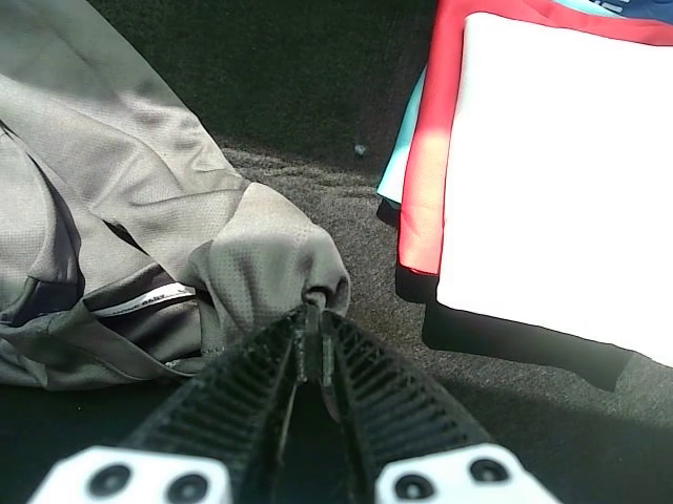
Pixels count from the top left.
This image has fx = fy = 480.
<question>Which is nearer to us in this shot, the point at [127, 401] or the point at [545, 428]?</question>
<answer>the point at [127, 401]</answer>
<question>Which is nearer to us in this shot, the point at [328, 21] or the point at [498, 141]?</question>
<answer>the point at [498, 141]</answer>
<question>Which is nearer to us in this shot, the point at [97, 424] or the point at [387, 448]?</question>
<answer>the point at [387, 448]</answer>
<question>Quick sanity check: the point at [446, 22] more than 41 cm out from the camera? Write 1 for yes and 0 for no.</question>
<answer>0</answer>
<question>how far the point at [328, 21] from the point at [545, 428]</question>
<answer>28.9 cm</answer>
